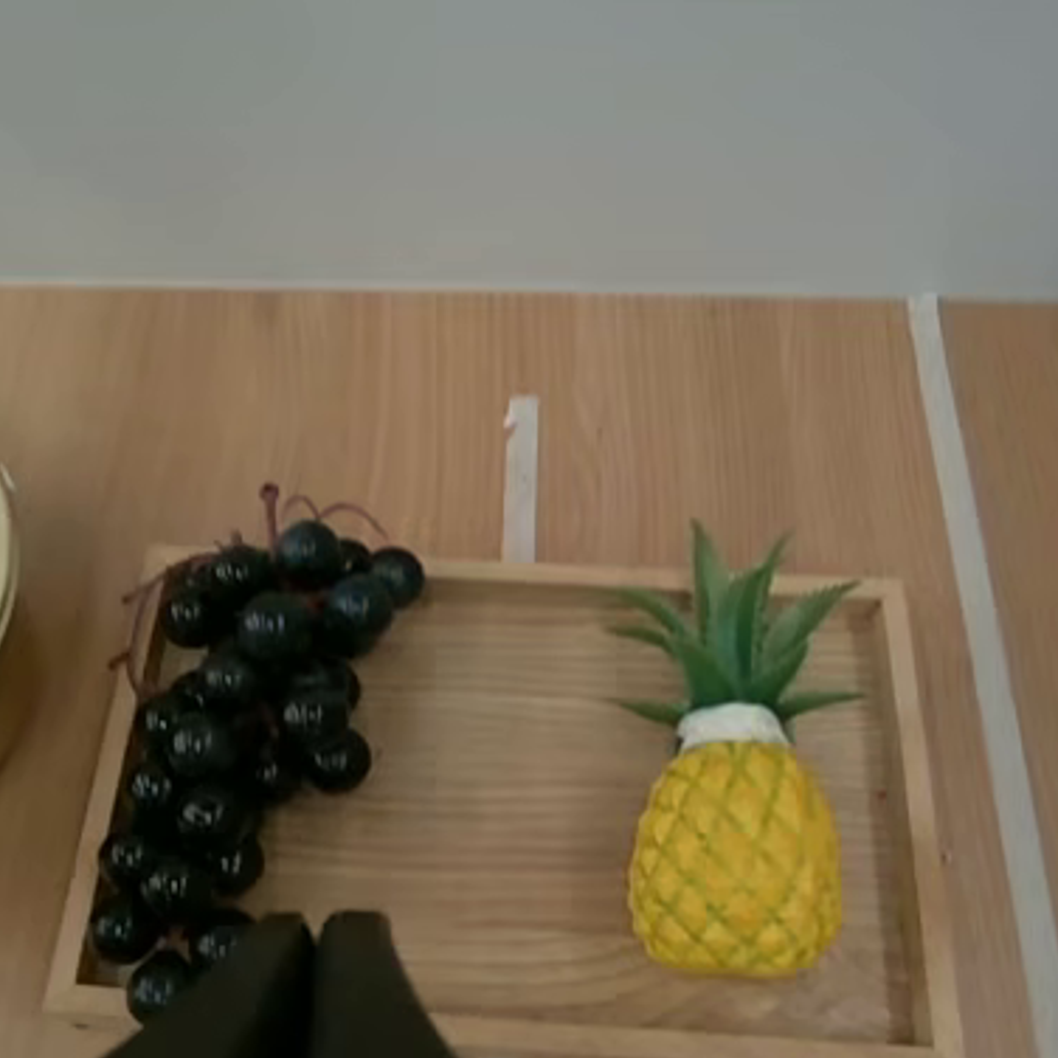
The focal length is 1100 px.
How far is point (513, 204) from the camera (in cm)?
42.2
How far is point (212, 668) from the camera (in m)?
0.32
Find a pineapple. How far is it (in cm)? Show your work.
Pixel: (733, 865)
Endpoints: (730, 571), (740, 973)
Span in pixels = sqrt((740 - 730)**2 + (973 - 571)**2) = 402 px
True span ~ 11.3 cm
Depth = focal length * true span / span in pixels = 1100 * 11.3 / 402 = 30.9 cm
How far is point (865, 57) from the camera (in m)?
0.36
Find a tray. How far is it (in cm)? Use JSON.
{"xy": [488, 823], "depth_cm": 35.0}
